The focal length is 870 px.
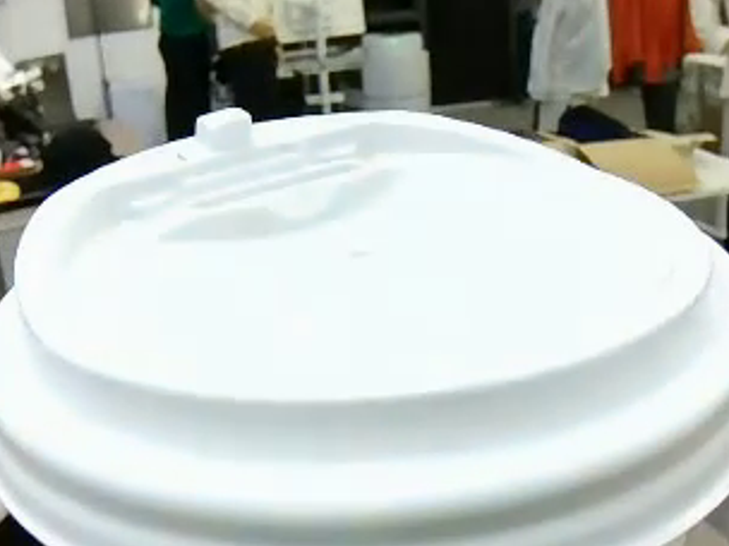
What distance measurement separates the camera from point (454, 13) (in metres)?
6.986

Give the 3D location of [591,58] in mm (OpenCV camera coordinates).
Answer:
(965, -924, 3586)

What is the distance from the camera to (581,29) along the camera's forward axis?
3.525 meters

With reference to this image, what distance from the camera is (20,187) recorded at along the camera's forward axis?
6.843ft

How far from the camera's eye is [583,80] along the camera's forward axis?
363.2cm

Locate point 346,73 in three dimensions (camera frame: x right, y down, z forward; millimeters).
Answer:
(-113, -1286, 5519)

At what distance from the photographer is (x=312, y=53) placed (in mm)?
5417

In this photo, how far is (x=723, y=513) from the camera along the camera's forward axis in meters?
2.210

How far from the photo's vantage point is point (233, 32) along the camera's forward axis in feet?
13.660

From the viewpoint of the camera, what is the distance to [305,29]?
502.7 centimetres

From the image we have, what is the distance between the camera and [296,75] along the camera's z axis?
5.208 metres
